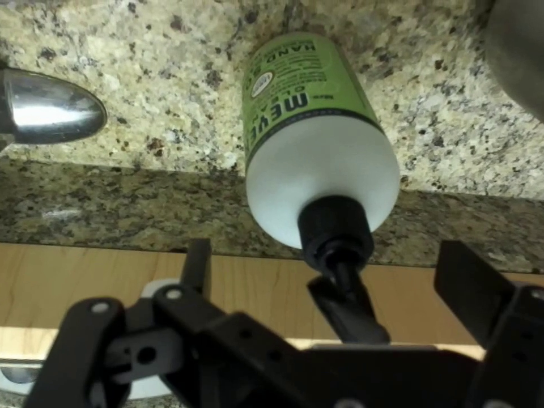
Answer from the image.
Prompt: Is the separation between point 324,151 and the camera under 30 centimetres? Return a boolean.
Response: true

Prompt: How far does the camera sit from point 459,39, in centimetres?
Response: about 25.9 centimetres

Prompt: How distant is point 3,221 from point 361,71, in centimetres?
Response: about 24.2 centimetres

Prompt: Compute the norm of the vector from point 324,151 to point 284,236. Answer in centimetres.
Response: about 4.2 centimetres

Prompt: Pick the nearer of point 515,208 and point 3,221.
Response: point 3,221

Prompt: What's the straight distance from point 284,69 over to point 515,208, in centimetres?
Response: about 24.3 centimetres

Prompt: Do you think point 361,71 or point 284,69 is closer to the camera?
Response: point 284,69

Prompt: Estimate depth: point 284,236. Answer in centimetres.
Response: about 18.3 centimetres

